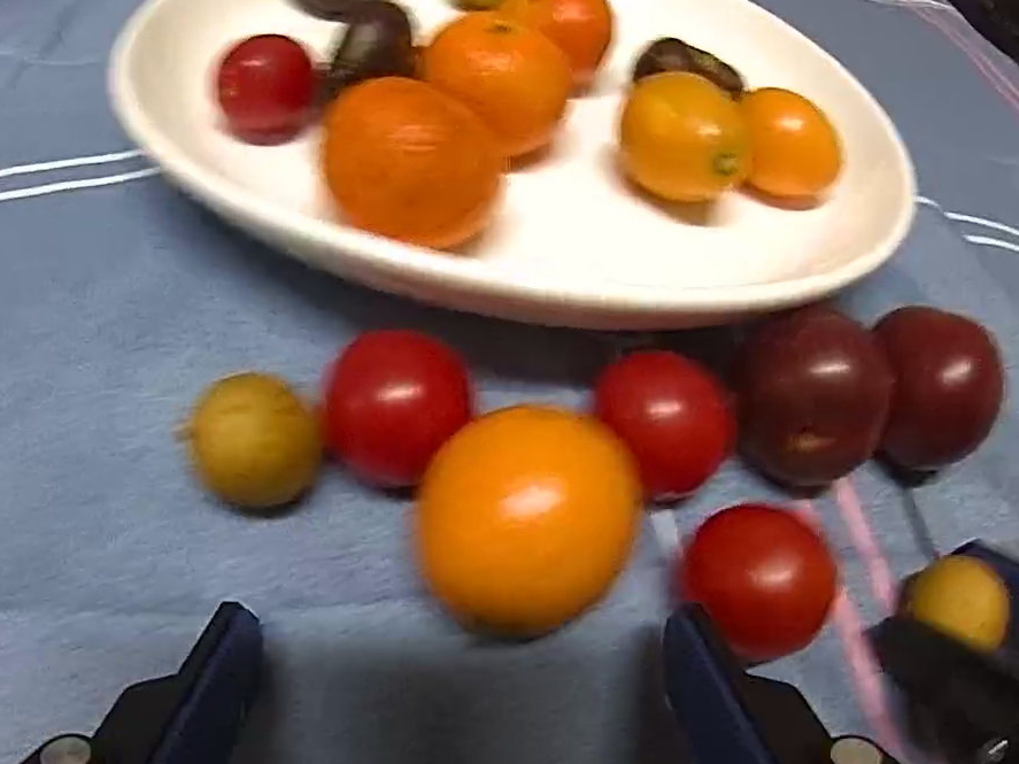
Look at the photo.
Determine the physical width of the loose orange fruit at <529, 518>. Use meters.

About 0.037 m.

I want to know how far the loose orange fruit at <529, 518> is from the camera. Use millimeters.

About 107 mm.

